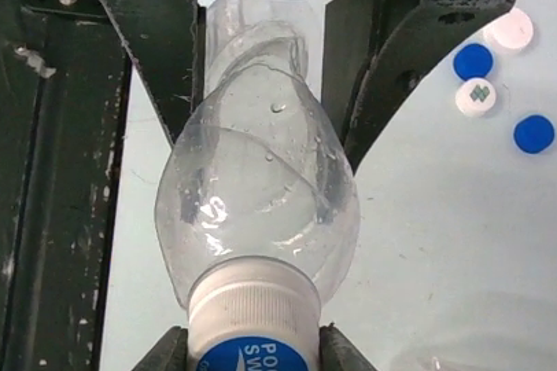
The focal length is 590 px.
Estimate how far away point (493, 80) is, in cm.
49.3
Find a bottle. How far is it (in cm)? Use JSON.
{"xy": [257, 208], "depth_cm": 14.7}
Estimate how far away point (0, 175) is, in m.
0.424
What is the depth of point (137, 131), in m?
0.447
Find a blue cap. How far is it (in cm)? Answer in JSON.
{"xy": [475, 57], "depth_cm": 48.7}
